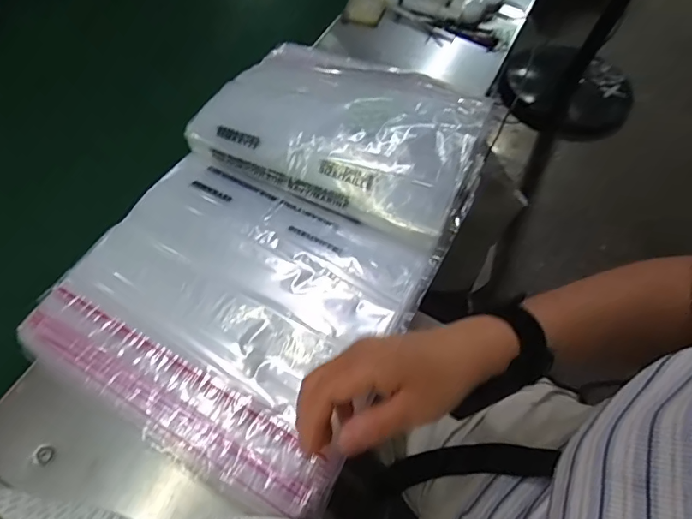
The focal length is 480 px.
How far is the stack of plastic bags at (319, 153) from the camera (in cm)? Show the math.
Edge pixels: (224, 85), (473, 191)
Actual span ≈ 29.6 cm
Span in the image = √((473 - 224)² + (191 - 85)²) = 271 px
Depth = focal length × actual span / span in the image = 480 × 29.6 / 271 = 52.4 cm
